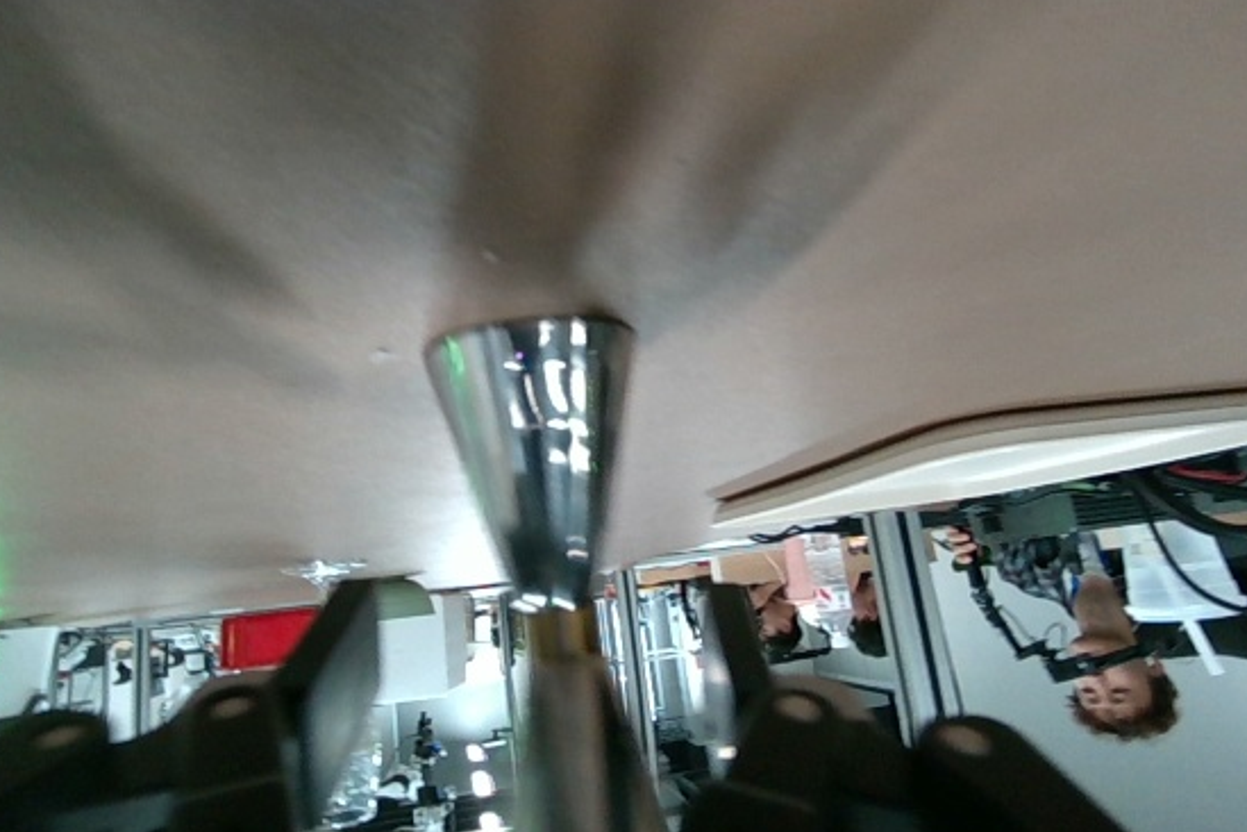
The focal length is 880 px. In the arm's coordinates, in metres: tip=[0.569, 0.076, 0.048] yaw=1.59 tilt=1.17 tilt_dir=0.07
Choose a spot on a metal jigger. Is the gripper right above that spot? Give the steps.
Metal jigger: at (534, 453)
Where the gripper would land: (504, 364)
Offset right in the picture: about 0.005 m
Offset up in the picture: about 0.025 m, ignoring height (the point only appears below the landing spot because of the viewpoint)
Picture right, in the arm's axes = (cos(yaw), sin(yaw)) = (cos(1.59), sin(1.59)) = (-0.019, 1.000)
Picture up, in the arm's axes = (-sin(yaw), cos(yaw)) = (-1.000, -0.019)
Move = offset right * picture right + offset up * picture up = 0.005 * (-0.019, 1.000) + 0.025 * (-1.000, -0.019) = (-0.025, 0.005) m
New position = tip + move = (0.569, 0.076) + (-0.025, 0.005) = (0.544, 0.081) m
Distance to move = sqrt((-0.025)^2 + 0.005^2) = 0.025 m
Lined up (within 0.02 m)? 0.025 >= 0.02, so no
